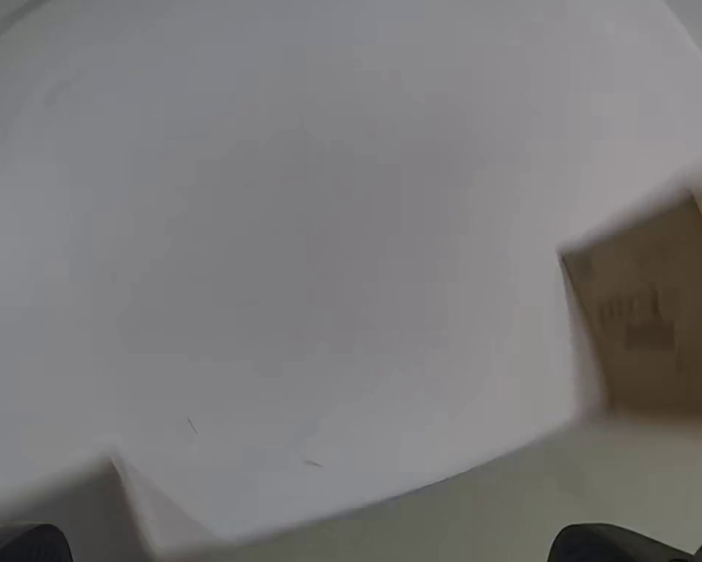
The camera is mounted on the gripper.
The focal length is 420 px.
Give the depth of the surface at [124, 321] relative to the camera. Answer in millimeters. Somewhere near 1189 mm.
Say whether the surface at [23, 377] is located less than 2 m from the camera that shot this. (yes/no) yes
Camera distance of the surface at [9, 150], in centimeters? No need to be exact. Maybe 129 cm.
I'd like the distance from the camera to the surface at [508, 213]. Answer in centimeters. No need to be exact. Approximately 129 cm.
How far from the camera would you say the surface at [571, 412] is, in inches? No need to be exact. Approximately 47 in.
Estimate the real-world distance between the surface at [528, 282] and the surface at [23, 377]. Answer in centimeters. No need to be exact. That's roughly 173 cm.
